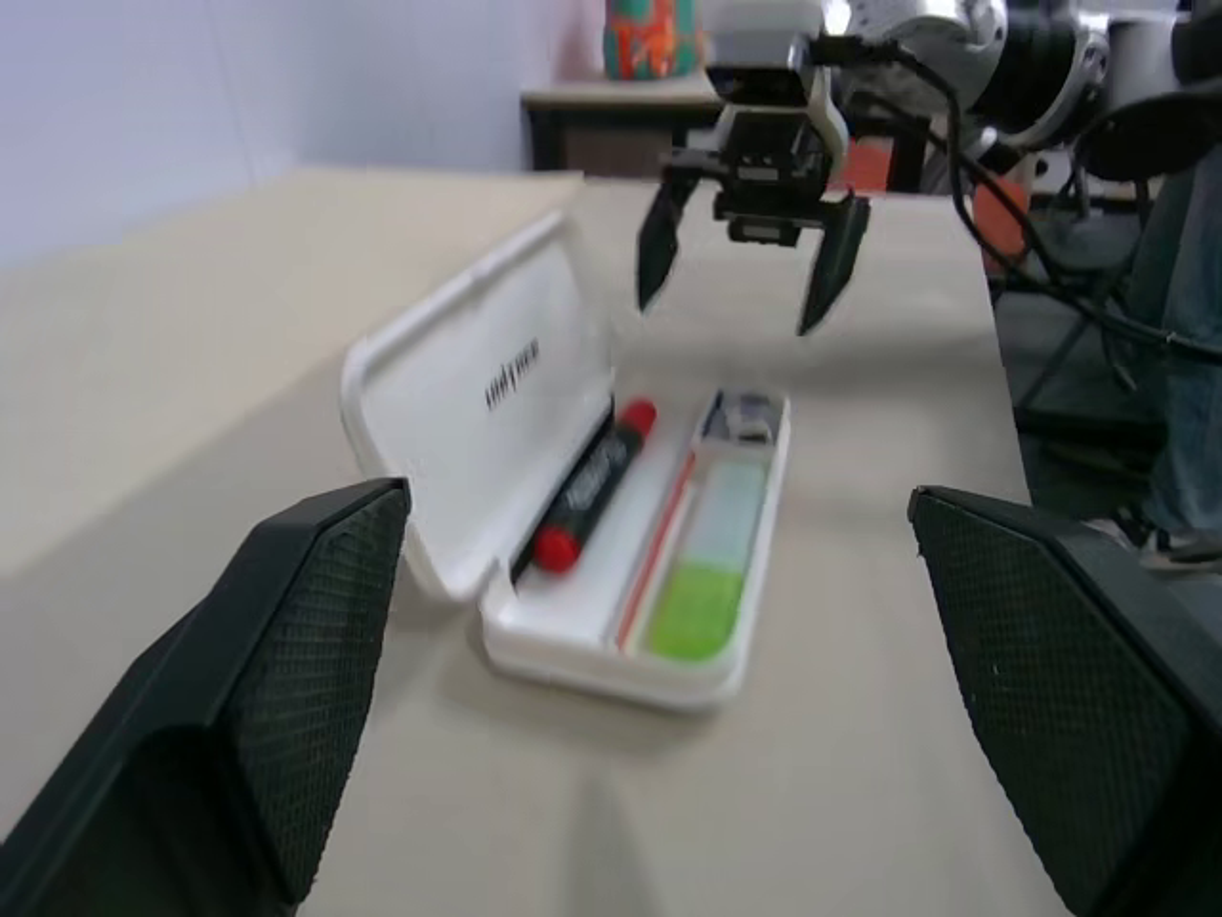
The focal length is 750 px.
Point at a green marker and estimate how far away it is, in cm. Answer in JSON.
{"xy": [694, 619], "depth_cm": 24.6}
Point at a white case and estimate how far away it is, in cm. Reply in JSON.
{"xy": [478, 396], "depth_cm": 25.0}
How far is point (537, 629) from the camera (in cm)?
23.3
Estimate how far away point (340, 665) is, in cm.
7.8
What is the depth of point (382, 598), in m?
0.094
